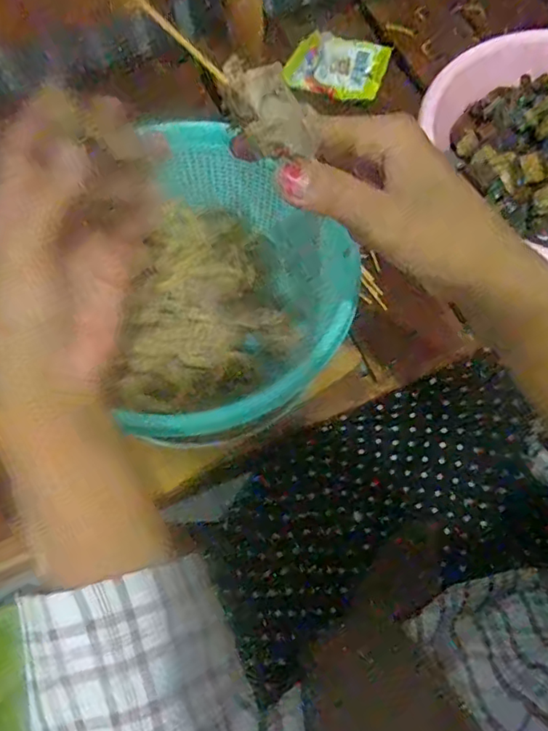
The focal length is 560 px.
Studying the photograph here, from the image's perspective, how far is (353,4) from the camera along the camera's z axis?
559mm

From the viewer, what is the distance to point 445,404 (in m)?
0.38

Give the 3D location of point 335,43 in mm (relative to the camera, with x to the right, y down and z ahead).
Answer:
(64, -334, 581)

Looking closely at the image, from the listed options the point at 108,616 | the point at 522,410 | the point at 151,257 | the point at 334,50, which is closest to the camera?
the point at 108,616

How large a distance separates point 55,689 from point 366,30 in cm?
61.7

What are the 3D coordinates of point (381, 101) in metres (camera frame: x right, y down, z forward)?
(0.117, -0.287, 0.608)

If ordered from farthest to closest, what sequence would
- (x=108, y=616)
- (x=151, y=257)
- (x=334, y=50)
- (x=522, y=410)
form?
(x=334, y=50) → (x=151, y=257) → (x=522, y=410) → (x=108, y=616)

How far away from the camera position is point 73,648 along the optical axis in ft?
0.90

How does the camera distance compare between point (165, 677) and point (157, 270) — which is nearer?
point (165, 677)

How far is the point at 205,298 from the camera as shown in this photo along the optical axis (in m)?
0.42

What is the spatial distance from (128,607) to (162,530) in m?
0.04

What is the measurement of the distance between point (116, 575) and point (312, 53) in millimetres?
549

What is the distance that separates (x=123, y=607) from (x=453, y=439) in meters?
0.23

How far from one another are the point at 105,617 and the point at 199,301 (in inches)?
8.87

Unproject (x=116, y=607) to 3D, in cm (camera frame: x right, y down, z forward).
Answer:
(-7.8, 12.0, 27.7)

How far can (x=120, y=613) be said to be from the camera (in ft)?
0.91

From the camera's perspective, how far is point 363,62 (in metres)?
0.59

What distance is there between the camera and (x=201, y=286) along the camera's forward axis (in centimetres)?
42.2

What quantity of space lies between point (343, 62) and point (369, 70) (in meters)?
0.03

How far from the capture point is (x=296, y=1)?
0.56m

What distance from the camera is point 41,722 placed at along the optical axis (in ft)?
0.92

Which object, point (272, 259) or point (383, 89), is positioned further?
point (383, 89)

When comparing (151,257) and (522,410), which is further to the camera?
(151,257)
